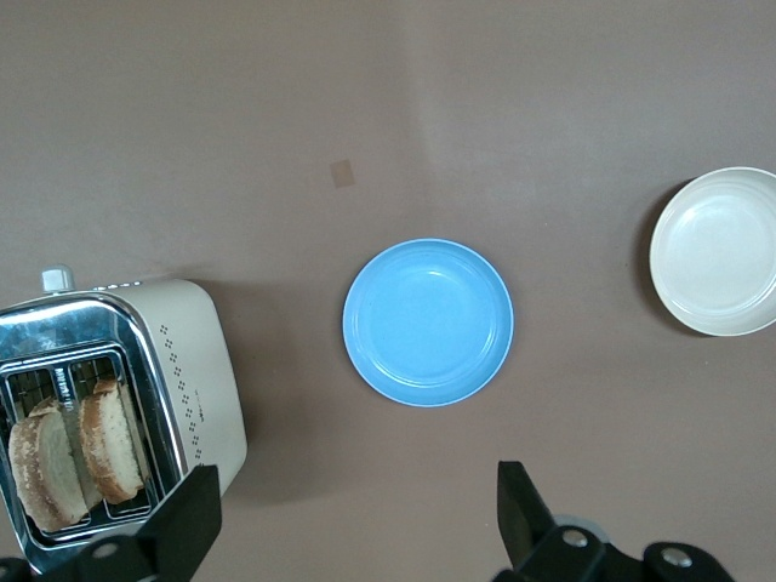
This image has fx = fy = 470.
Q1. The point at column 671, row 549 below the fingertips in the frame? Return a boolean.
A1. True

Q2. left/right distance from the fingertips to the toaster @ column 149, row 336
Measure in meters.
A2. 0.195 meters left

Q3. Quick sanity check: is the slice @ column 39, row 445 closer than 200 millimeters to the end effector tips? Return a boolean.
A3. False

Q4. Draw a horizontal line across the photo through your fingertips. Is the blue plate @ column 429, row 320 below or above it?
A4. Above

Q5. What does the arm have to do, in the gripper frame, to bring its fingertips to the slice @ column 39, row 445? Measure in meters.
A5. 0.259 meters left / 0.069 meters down / 0.186 meters forward

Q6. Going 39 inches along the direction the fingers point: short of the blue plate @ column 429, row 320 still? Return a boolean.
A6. False

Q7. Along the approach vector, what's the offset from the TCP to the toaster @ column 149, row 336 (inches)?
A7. 9.2 inches

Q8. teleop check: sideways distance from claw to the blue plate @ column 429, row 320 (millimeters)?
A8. 55 millimeters right

